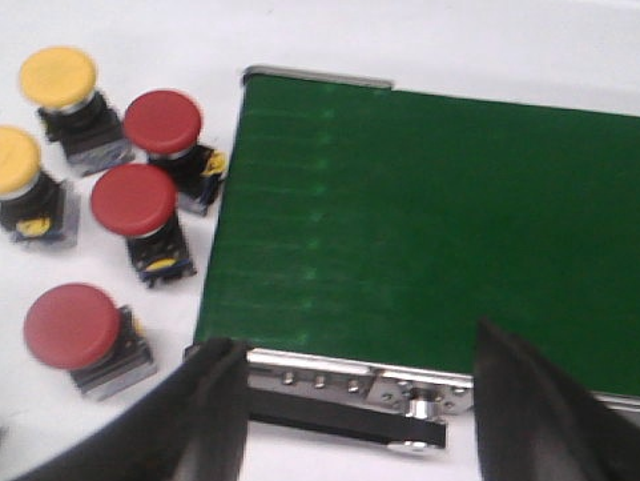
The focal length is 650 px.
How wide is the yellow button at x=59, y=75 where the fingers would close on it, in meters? 0.036 meters.
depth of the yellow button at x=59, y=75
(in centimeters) 32.9 centimeters.
